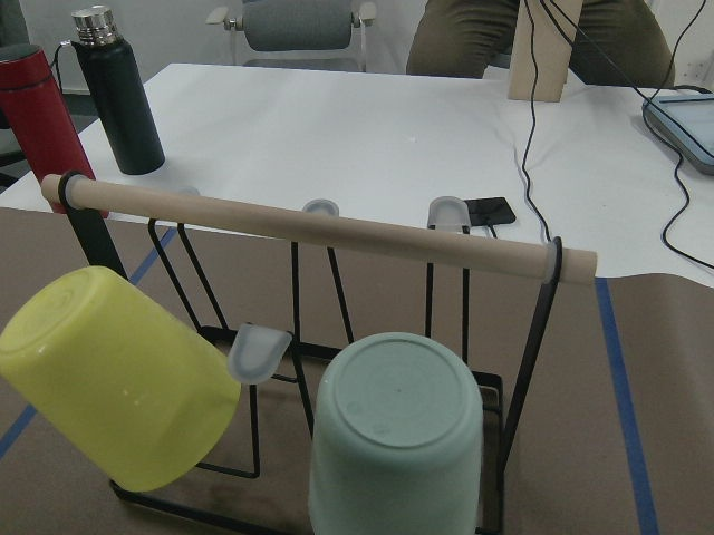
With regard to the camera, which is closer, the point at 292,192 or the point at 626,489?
the point at 626,489

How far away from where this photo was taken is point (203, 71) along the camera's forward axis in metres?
1.119

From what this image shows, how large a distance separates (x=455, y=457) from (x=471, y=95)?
92.2 centimetres

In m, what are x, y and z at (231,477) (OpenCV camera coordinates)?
(-0.077, 0.127, 0.316)

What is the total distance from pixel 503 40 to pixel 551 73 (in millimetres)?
309

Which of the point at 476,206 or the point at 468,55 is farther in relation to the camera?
the point at 468,55

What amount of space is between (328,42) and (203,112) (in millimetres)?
1230

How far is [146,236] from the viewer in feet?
1.669

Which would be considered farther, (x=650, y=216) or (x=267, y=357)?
(x=650, y=216)

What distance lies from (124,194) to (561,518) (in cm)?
29.3

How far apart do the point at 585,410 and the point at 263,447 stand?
21.5 cm

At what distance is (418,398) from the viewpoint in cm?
17.9

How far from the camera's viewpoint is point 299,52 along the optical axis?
84.00 inches

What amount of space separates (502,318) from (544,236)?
0.284 m

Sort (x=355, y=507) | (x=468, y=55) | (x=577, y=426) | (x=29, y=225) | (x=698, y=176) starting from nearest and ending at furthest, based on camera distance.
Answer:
(x=355, y=507) < (x=577, y=426) < (x=29, y=225) < (x=698, y=176) < (x=468, y=55)

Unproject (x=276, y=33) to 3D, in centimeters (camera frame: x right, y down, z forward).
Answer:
(-31.1, -90.8, 199.0)

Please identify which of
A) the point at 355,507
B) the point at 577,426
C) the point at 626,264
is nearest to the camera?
the point at 355,507

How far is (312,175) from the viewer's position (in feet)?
2.564

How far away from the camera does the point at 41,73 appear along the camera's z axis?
574mm

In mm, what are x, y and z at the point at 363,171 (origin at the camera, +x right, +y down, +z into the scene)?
(9, -151, 789)

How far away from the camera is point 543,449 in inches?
12.92

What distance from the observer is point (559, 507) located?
11.86 inches

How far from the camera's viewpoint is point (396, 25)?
2152 millimetres
